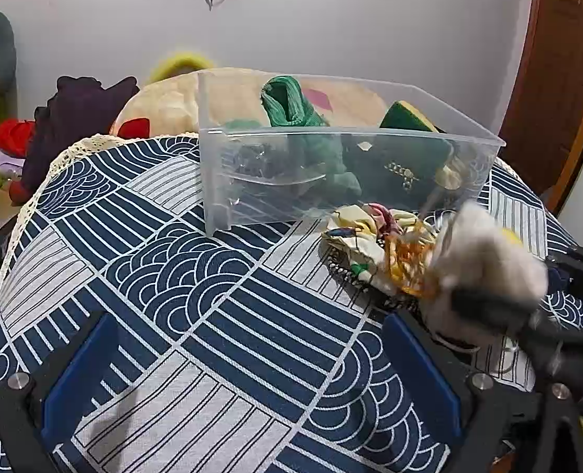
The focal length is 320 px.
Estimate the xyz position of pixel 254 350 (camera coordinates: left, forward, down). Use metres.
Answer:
(0.018, 0.156, 0.058)

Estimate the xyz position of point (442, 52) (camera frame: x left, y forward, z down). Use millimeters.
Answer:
(-949, 1558, -1079)

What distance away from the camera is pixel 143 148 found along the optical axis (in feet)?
0.99

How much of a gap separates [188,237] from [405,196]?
16.6 cm

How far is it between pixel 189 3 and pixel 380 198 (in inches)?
56.34

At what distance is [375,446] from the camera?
0.12 meters

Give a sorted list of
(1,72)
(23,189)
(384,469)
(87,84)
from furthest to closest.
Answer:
(1,72)
(87,84)
(23,189)
(384,469)

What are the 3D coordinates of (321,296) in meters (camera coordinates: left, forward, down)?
(-0.018, 0.186, 0.035)

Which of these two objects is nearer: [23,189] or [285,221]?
[285,221]

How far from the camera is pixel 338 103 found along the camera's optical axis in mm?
797

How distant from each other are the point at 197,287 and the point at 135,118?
551mm

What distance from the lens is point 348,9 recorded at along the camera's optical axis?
1302 mm

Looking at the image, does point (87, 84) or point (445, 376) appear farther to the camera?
point (87, 84)

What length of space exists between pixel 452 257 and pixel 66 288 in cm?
21.7

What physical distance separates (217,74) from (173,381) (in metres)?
0.77

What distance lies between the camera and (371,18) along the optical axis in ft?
4.45

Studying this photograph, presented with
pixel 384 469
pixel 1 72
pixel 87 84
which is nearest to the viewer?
pixel 384 469

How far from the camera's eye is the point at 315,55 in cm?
143.8

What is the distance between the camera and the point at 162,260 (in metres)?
0.19

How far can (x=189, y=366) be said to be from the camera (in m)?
0.14

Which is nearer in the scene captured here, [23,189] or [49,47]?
[23,189]

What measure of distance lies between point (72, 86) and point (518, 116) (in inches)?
99.33

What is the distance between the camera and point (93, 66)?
1.16 meters
